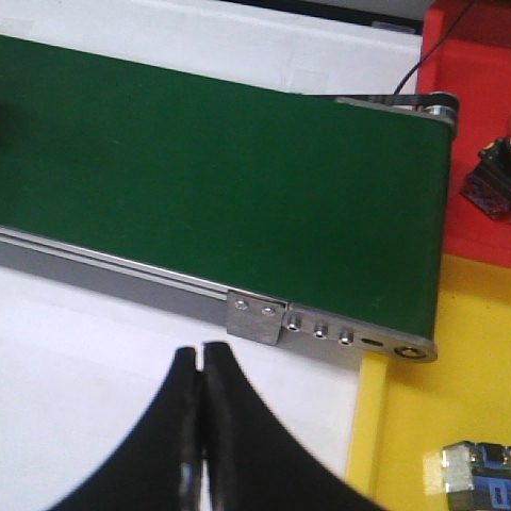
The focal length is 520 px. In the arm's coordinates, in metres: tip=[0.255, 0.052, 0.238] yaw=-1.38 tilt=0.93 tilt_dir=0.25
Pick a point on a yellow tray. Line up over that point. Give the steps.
Yellow tray: pixel (479, 394)
Going straight down, the gripper lands at: (242, 505)
Gap right in the image: about 0.149 m
Gap up in the image: about 0.056 m
Image right, in the arm's axes = (cos(yaw), sin(yaw)) = (cos(-1.38), sin(-1.38)) = (0.190, -0.982)
Image up, in the arm's axes = (-sin(yaw), cos(yaw)) = (0.982, 0.190)
Move = gap right * image right + gap up * image up = 0.149 * (0.190, -0.982) + 0.056 * (0.982, 0.190) = (0.083, -0.136) m
Target = tip + move = (0.255, 0.052) + (0.083, -0.136) = (0.338, -0.084) m
Length of the move = sqrt(0.083^2 + (-0.136)^2) = 0.159 m
Lined up before moving (within 0.02 m)? 0.159 >= 0.02, so no
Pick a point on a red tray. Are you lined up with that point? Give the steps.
Red tray: pixel (489, 63)
Going straight down, the gripper lands at: (242, 505)
Gap right in the image: about 0.231 m
Gap up in the image: about 0.325 m
Image right, in the arm's axes = (cos(yaw), sin(yaw)) = (cos(-1.38), sin(-1.38)) = (0.190, -0.982)
Image up, in the arm's axes = (-sin(yaw), cos(yaw)) = (0.982, 0.190)
Move = gap right * image right + gap up * image up = 0.231 * (0.190, -0.982) + 0.325 * (0.982, 0.190) = (0.363, -0.165) m
Target = tip + move = (0.255, 0.052) + (0.363, -0.165) = (0.618, -0.113) m
Length of the move = sqrt(0.363^2 + (-0.165)^2) = 0.399 m
Lined up (within 0.02 m)? 0.399 >= 0.02, so no
